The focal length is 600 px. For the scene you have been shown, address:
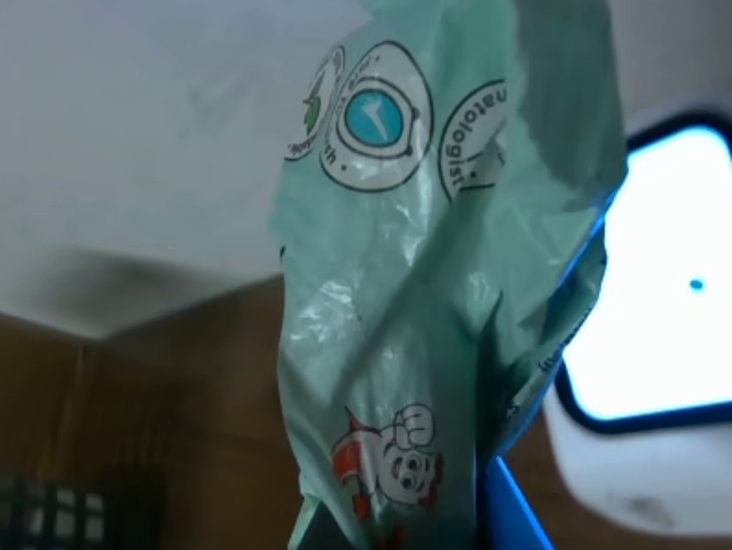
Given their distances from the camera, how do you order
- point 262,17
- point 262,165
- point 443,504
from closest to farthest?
point 443,504 < point 262,17 < point 262,165

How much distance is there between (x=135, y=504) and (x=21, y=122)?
35.4 cm

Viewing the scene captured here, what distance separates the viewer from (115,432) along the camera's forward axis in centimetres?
65.3

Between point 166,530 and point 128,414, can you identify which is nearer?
point 166,530

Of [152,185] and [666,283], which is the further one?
[152,185]

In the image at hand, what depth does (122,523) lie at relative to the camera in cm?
48.8

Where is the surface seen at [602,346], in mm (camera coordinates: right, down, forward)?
(72, 22, 177)

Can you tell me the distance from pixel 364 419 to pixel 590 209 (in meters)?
0.037

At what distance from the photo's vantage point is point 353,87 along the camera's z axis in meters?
0.077

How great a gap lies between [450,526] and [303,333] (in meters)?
0.029

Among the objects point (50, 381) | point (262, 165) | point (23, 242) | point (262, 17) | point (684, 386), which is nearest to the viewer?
point (684, 386)

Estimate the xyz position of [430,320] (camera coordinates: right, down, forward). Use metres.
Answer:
(0.008, 0.005, 0.071)

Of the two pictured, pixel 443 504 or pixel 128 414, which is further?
pixel 128 414

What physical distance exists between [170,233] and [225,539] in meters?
0.226

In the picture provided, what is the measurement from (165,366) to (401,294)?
23.14 inches

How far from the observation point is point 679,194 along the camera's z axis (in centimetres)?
16.1

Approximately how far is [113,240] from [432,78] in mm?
470

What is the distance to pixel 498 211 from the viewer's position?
0.072 m

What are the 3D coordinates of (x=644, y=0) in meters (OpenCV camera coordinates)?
(0.098, -0.096, 0.205)

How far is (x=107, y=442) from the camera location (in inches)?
25.90

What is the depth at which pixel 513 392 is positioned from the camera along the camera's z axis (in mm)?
76

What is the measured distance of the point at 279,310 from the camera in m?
0.479

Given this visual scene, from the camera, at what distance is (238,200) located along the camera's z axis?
39.3 cm
